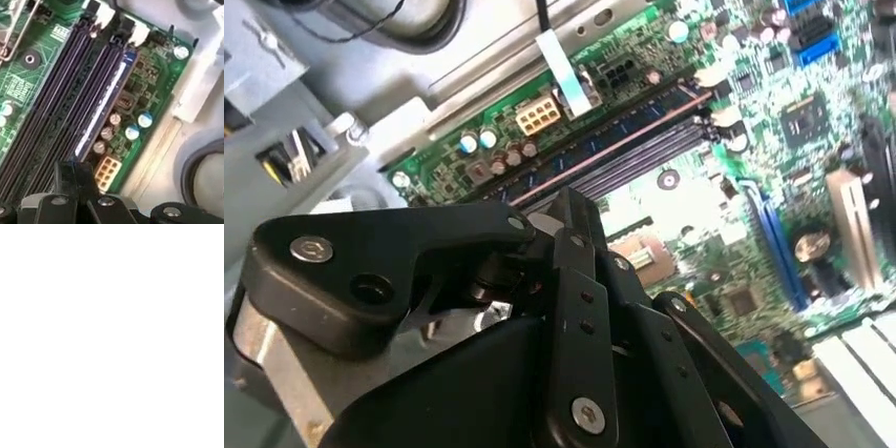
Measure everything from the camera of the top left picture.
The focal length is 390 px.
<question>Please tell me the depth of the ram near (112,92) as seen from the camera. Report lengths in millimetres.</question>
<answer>around 203 millimetres</answer>
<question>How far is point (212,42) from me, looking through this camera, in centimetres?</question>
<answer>around 23.6 centimetres</answer>
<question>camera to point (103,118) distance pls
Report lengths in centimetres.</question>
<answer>around 20.7 centimetres</answer>
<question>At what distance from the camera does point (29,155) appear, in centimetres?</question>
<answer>around 22.1 centimetres</answer>
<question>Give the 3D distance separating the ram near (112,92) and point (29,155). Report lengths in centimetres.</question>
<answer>around 6.1 centimetres</answer>
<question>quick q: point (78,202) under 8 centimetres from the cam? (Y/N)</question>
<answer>N</answer>
